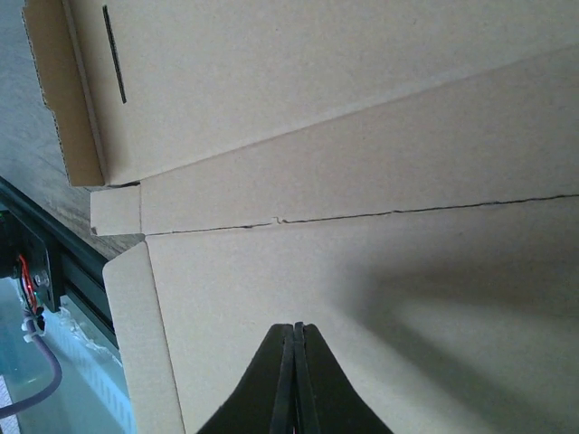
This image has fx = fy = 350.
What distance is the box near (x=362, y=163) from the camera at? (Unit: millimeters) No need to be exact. 103 mm.
